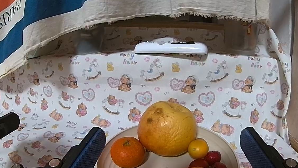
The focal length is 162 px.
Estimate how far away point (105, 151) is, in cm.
20.8
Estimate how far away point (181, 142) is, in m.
0.21
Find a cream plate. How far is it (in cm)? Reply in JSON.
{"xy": [229, 164], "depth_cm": 19.9}
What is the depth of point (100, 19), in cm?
23.8
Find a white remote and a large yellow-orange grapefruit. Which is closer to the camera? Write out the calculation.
White remote: at (171, 48), depth ≈ 29.6 cm
Large yellow-orange grapefruit: at (167, 128), depth ≈ 20.6 cm
Comparison: 20.6 < 29.6
Closer: large yellow-orange grapefruit
